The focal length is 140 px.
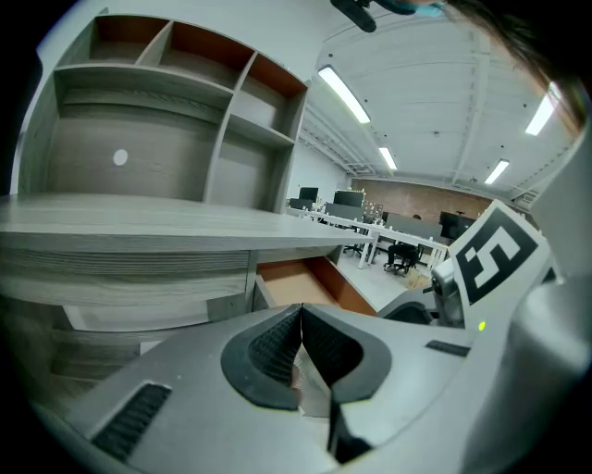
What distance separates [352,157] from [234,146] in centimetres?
447.5

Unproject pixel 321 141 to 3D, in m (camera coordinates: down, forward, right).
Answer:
(-2.695, 3.448, 0.711)

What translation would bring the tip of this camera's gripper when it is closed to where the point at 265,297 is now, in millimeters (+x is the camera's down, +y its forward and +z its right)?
(22, 53, -45)

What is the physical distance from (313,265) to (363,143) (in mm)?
4036

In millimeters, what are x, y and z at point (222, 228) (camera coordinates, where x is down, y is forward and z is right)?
(-8, 116, -66)

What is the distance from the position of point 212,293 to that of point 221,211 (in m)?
0.164

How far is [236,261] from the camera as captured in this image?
0.487ft

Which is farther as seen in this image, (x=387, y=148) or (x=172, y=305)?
(x=387, y=148)

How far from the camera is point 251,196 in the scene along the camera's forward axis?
1.778 feet

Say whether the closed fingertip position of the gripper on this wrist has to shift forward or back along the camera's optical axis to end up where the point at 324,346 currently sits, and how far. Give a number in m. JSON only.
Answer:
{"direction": "back", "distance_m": 0.036}

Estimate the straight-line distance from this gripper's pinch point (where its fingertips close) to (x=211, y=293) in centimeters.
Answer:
10.9

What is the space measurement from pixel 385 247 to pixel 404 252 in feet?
8.501

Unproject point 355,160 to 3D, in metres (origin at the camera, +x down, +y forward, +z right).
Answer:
(-2.411, 3.897, 1.878)

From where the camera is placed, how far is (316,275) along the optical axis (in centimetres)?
33.3

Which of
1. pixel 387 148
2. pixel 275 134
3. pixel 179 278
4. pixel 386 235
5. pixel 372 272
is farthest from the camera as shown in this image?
pixel 387 148

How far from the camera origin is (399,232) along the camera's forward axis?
1769mm

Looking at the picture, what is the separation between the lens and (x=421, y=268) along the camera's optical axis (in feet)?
9.937

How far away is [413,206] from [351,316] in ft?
17.182

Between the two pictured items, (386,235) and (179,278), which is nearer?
(179,278)

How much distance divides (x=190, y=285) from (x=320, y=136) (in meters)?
4.268

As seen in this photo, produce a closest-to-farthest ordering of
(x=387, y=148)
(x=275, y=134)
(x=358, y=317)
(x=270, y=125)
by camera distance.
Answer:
(x=358, y=317) < (x=275, y=134) < (x=270, y=125) < (x=387, y=148)

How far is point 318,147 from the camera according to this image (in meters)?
3.556

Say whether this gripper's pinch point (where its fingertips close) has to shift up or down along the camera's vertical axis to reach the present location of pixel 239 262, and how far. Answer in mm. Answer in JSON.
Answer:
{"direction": "up", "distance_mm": 24}

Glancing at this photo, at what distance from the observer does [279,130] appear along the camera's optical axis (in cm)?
52.3

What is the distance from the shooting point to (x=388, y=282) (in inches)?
73.21

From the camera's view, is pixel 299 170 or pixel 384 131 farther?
pixel 299 170

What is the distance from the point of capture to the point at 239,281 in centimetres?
15.8
